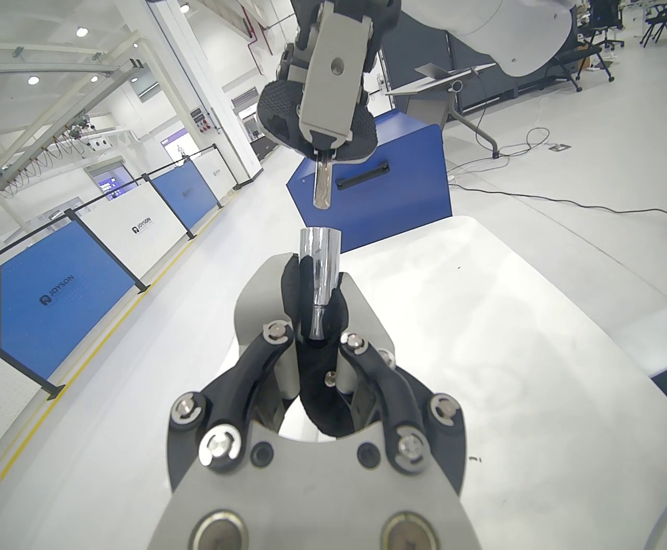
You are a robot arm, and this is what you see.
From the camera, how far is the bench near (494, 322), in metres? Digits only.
0.366
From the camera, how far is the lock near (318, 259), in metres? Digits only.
0.122
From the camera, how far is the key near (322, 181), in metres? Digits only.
0.119
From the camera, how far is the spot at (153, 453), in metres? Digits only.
1.160
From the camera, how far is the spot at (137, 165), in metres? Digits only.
5.644
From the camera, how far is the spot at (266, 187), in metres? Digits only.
4.827
